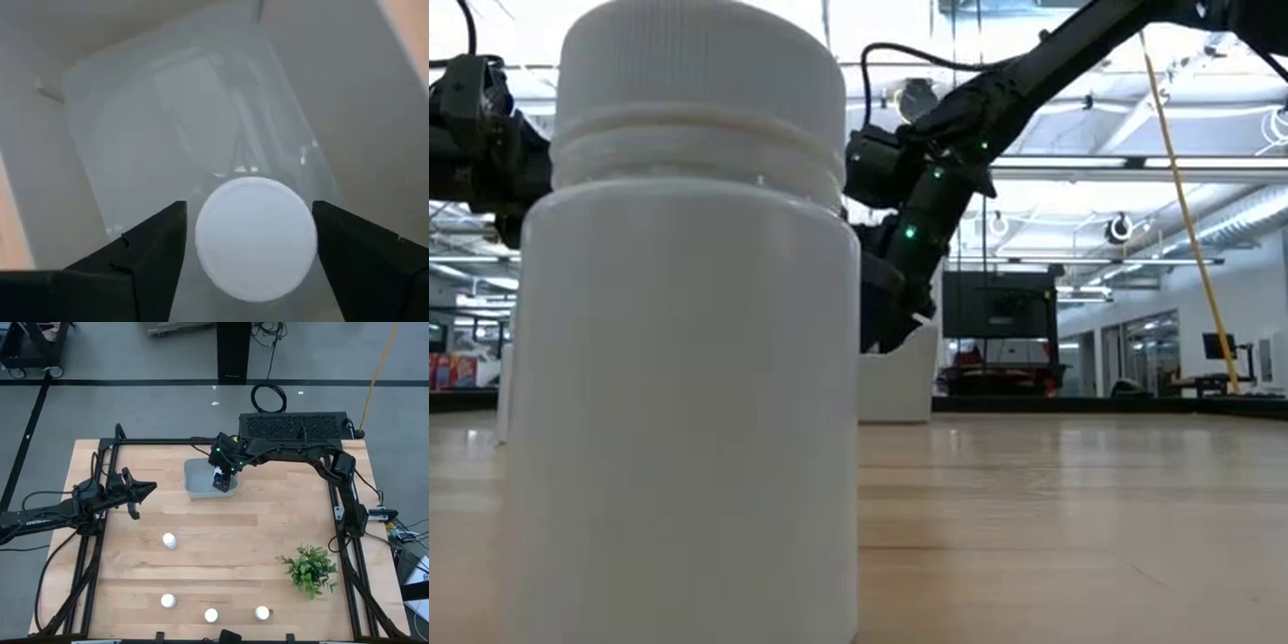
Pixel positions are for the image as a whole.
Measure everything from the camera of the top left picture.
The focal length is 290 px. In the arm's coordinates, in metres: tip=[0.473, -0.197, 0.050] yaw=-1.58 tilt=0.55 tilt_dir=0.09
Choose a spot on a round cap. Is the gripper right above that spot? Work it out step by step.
Round cap: at (200, 242)
Where the gripper would land: (248, 211)
Offset right in the image ~ -0.015 m
Offset up in the image ~ -0.009 m
Image right, in the arm's axes = (cos(yaw), sin(yaw)) = (cos(-1.58), sin(-1.58)) = (-0.009, -1.000)
Image up, in the arm's axes = (-sin(yaw), cos(yaw)) = (1.000, -0.009)
Move = offset right * image right + offset up * image up = -0.015 * (-0.009, -1.000) + (-0.009) * (1.000, -0.009) = (-0.009, 0.015) m
Target = tip + move = (0.473, -0.197) + (-0.009, 0.015) = (0.464, -0.182) m
Length of the move = sqrt((-0.009)**2 + 0.015**2) = 0.017 m
Lined up (within 0.02 m)? 0.017 < 0.02, so yes
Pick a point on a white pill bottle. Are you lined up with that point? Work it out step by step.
White pill bottle: at (257, 237)
Where the gripper would land: (248, 211)
Offset right in the image ~ 0.001 m
Offset up in the image ~ -0.008 m
Image right, in the arm's axes = (cos(yaw), sin(yaw)) = (cos(-1.58), sin(-1.58)) = (-0.009, -1.000)
Image up, in the arm's axes = (-sin(yaw), cos(yaw)) = (1.000, -0.009)
Move = offset right * image right + offset up * image up = 0.001 * (-0.009, -1.000) + (-0.008) * (1.000, -0.009) = (-0.008, -0.001) m
Target = tip + move = (0.473, -0.197) + (-0.008, -0.001) = (0.465, -0.198) m
Length of the move = sqrt((-0.008)**2 + (-0.001)**2) = 0.008 m
Lined up (within 0.02 m)? 0.008 < 0.02, so yes
